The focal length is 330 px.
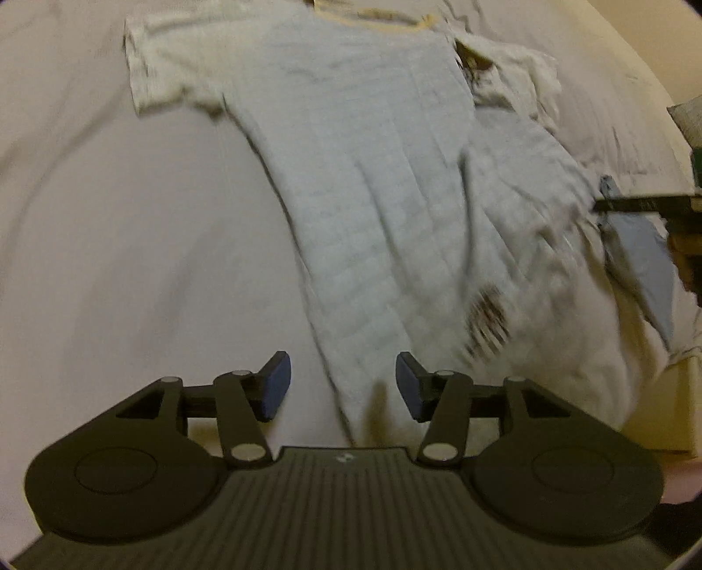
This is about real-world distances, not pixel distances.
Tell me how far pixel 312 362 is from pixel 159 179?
0.155 meters

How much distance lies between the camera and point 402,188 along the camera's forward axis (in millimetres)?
236

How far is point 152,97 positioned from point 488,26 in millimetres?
614

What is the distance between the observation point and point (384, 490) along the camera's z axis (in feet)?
0.167

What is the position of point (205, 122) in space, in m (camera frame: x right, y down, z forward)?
(-0.108, -0.123, 0.209)

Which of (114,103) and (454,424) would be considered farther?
(114,103)

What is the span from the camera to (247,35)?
0.251 metres

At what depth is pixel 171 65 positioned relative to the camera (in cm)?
21.6

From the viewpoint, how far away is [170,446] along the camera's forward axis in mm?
57

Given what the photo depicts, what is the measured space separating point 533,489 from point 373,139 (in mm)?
256

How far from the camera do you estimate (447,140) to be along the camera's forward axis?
280 mm

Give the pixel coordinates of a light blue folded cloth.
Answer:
(645,259)

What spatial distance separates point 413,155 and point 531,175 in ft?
0.516

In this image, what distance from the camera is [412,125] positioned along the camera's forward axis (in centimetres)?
27.1

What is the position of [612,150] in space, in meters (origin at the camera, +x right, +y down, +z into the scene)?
(0.494, -0.252, 0.420)

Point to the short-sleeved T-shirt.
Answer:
[373, 184]

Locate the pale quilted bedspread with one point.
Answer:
[132, 246]

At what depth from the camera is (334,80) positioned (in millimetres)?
261

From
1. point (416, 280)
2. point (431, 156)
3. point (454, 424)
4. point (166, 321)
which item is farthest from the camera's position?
point (431, 156)

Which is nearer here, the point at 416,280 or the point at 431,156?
the point at 416,280
